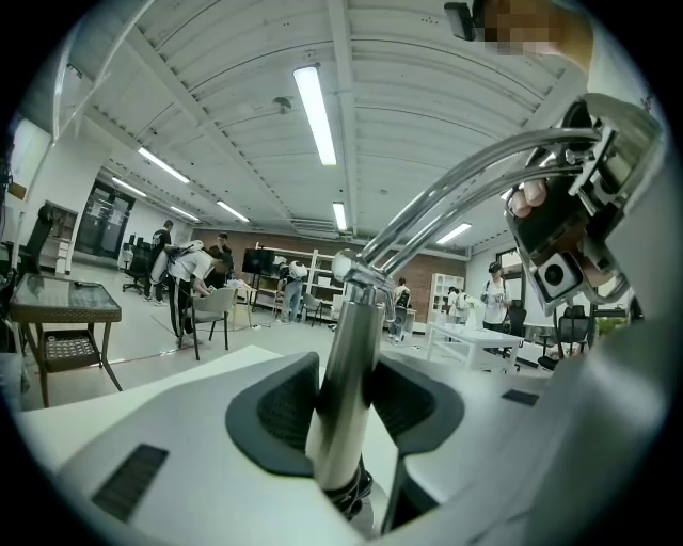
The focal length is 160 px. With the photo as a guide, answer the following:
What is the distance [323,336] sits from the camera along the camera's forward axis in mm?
3100

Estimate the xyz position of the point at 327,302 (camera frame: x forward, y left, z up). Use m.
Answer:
(4.185, 0.305, -0.834)

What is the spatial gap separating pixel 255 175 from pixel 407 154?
8.896ft

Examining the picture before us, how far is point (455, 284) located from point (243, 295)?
21.286ft

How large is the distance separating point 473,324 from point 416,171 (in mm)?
2202

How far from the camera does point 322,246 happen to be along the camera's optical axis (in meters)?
4.816

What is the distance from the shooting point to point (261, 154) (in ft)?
7.096

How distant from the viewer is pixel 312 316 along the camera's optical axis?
13.914 ft

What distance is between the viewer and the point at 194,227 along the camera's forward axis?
15.987 ft

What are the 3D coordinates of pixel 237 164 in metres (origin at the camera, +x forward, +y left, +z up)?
(2.174, 1.714, 1.803)

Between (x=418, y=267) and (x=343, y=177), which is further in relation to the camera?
(x=418, y=267)

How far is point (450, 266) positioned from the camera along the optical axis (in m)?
4.618

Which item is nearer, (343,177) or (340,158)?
(340,158)

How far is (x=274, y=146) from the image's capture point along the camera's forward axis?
200.6 cm

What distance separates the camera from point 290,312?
3.617 metres

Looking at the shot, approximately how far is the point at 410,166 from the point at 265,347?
11.015 ft

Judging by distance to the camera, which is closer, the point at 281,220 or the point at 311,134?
the point at 311,134

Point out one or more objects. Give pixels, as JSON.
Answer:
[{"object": "slim chrome upright post", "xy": [345, 373]}]
